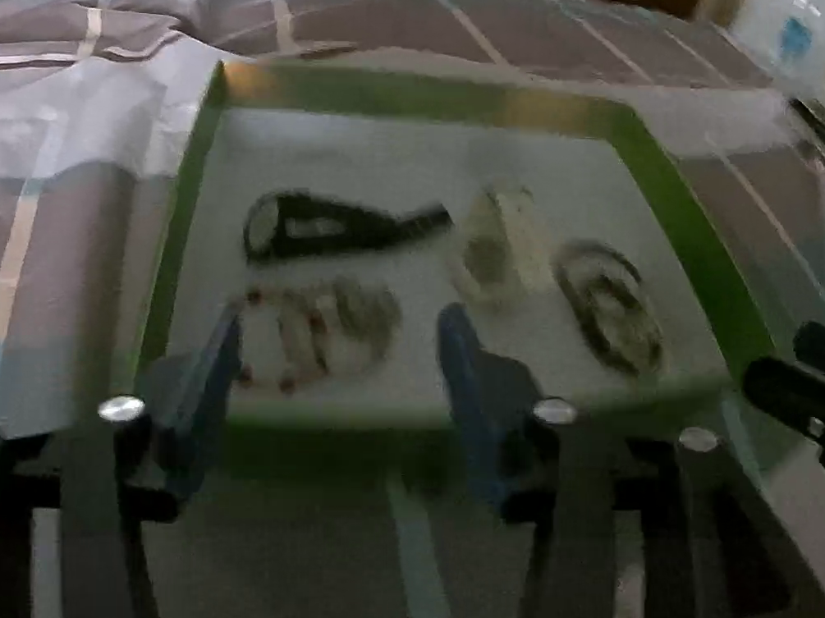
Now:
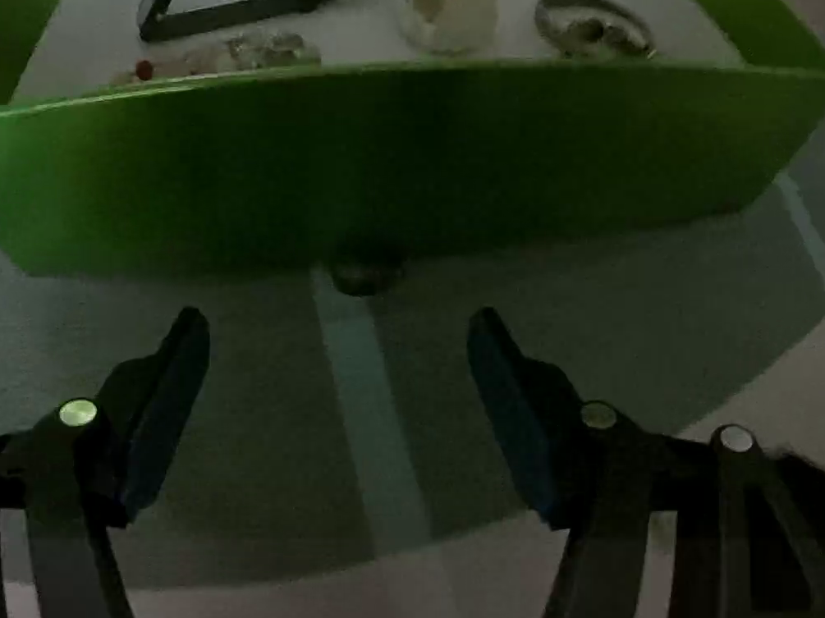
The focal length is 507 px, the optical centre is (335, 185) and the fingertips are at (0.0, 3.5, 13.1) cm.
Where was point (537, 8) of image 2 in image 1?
[559, 254]
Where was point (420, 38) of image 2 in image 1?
[469, 292]
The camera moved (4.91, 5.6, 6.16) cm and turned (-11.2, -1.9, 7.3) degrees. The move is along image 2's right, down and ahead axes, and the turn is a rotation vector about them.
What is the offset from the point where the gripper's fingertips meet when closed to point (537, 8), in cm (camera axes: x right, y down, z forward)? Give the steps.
In image 1: (559, 254)
Lens distortion: too large to triangulate
Estimated depth ≈ 21.5 cm
Right of the camera ≈ 9.5 cm
Down from the camera ≈ -8.3 cm
Offset = (right, down, depth) - fingertips = (9.5, -8.3, 21.5) - (0.0, 3.5, 13.1) = (9.5, -11.8, 8.4) cm
Between the fingers? no
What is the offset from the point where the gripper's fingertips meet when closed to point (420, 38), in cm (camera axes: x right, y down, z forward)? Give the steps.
In image 1: (469, 292)
Lens distortion: too large to triangulate
Estimated depth ≈ 19.9 cm
Right of the camera ≈ 3.5 cm
Down from the camera ≈ -6.0 cm
Offset = (right, down, depth) - fingertips = (3.5, -6.0, 19.9) - (0.0, 3.5, 13.1) = (3.5, -9.5, 6.8) cm
Between the fingers? no
